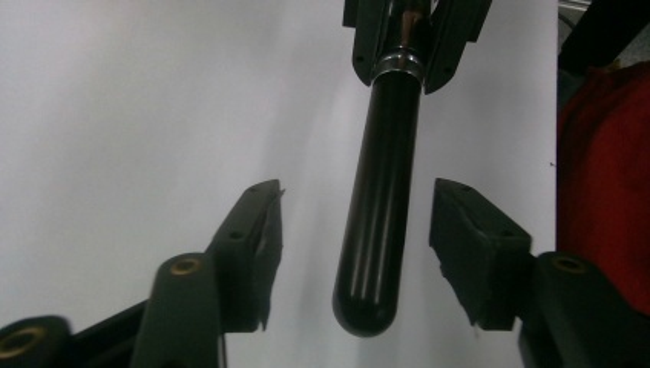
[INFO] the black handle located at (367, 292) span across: 1.5 cm.
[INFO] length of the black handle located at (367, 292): 7.8 cm.
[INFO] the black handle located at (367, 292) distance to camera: 7.8 cm.
